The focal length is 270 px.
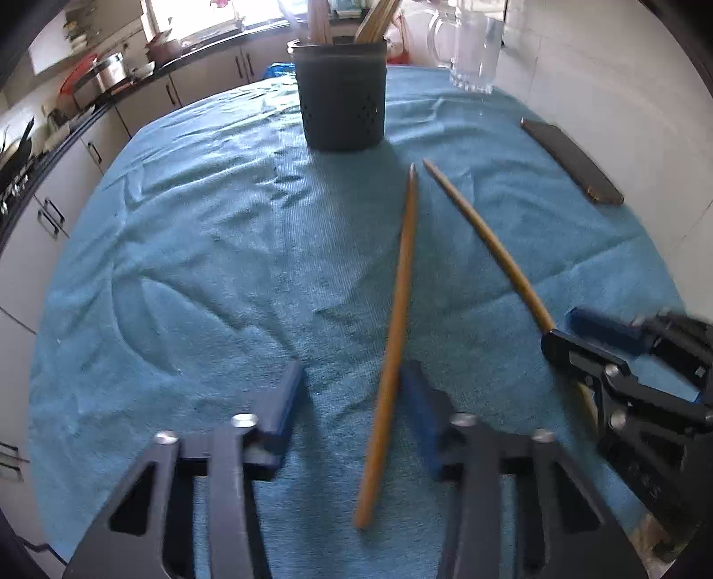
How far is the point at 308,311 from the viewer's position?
146 millimetres

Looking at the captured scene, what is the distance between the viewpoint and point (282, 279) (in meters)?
0.16

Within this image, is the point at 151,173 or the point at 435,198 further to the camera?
the point at 151,173

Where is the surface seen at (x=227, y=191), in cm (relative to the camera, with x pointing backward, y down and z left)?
(-20.0, -8.8, 10.6)

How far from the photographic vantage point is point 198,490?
9.6 cm

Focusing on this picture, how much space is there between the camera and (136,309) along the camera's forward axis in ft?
0.49

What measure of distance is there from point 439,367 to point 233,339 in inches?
4.30

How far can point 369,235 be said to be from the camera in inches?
6.69

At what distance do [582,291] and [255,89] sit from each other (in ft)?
1.71

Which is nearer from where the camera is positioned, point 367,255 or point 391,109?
point 367,255

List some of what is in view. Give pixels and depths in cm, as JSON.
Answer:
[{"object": "blue towel", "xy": [201, 250], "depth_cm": 17.0}, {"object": "dark utensil holder", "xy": [342, 96], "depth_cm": 16.9}]

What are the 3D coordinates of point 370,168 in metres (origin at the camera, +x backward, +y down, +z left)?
(-0.206, -0.104, -0.014)

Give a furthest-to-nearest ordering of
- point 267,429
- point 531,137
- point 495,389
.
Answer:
1. point 531,137
2. point 495,389
3. point 267,429

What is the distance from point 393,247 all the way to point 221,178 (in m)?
0.17

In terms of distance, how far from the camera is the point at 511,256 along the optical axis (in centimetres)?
16.0

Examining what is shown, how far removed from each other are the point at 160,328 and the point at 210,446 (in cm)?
11.6

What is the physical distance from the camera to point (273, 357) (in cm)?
13.3

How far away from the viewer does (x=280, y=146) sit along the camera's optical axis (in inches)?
9.04
